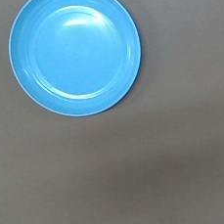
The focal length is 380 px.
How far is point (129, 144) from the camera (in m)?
0.615
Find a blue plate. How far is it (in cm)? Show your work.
Location: (76, 51)
Edge pixels: (9, 50), (141, 50)
Apparent span = 141 - 9 = 132 px
True span ≈ 19.9 cm
Distance = focal length × true span / apparent span = 380 × 19.9 / 132 = 57.3 cm
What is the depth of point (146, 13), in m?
0.578
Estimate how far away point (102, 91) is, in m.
0.592
